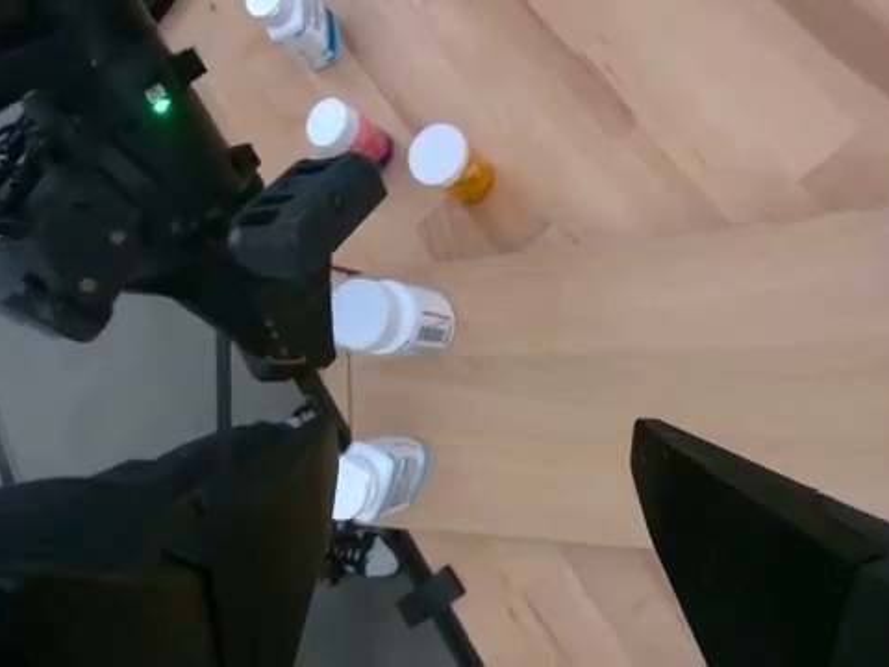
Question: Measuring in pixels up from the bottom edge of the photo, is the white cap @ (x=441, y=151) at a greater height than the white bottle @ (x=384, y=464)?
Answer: yes

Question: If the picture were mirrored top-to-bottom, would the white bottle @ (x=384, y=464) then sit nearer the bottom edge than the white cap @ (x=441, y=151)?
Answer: no

